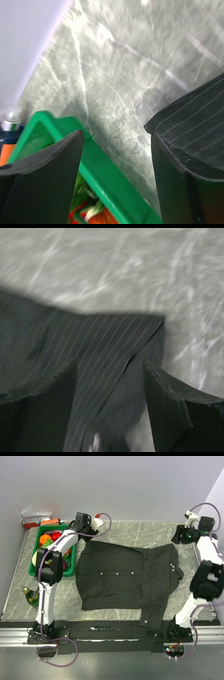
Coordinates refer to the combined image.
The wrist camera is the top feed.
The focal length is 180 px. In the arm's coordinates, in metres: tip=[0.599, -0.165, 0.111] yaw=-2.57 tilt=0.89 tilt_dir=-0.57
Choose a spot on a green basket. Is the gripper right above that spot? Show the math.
Green basket: pixel (106, 173)
Spot straight below the gripper: (151, 122)
Error right in the image ≈ -0.046 m
Error up in the image ≈ -0.063 m
Image right, in the arm's axes = (cos(yaw), sin(yaw)) = (cos(-2.57), sin(-2.57)) = (-0.841, -0.541)
Image up, in the arm's axes = (-sin(yaw), cos(yaw)) = (0.541, -0.841)
Move = error right × image right + error up × image up = -0.046 × (-0.841, -0.541) + (-0.063) × (0.541, -0.841) = (0.005, 0.078) m
Target = tip + move = (0.599, -0.165) + (0.005, 0.078) = (0.604, -0.087) m
Distance to move = √(0.005² + 0.078²) = 0.078 m
Lined up (within 0.02 m)? 0.078 ≥ 0.02, so no
